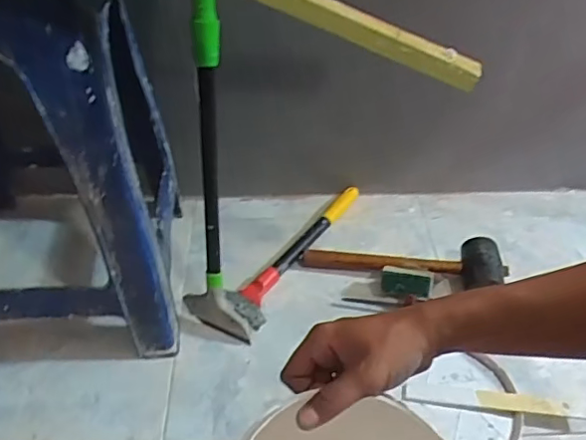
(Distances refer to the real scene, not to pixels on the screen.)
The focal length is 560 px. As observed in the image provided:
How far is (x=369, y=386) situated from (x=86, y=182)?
346mm

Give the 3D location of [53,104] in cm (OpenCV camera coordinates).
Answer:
(-22.3, -10.8, 51.6)

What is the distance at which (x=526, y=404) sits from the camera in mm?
664

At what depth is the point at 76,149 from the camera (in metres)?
0.547

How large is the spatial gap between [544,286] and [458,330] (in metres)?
0.079

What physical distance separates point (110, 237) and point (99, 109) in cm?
14.3

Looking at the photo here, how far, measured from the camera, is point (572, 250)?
88.7 centimetres

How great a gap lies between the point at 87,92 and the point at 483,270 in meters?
0.560

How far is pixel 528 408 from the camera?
2.176ft

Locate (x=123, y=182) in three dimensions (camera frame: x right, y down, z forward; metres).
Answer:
(-0.177, -0.039, 0.582)

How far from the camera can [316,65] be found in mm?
845

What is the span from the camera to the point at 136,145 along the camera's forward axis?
0.833 m

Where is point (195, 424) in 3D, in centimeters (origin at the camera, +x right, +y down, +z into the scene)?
(-11.6, 24.3, 65.6)

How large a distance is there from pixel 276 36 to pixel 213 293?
0.342 metres

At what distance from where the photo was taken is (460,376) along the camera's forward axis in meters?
0.697

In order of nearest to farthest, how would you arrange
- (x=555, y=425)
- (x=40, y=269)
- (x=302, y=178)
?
1. (x=555, y=425)
2. (x=40, y=269)
3. (x=302, y=178)

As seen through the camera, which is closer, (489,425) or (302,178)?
(489,425)

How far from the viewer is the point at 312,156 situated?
100.5 cm

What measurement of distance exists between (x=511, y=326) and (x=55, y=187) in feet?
2.532

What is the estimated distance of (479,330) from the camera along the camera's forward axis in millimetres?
457

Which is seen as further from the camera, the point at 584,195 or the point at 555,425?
the point at 584,195

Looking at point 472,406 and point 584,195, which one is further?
point 584,195

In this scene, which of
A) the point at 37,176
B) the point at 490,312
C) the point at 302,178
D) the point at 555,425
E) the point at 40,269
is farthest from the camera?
the point at 302,178
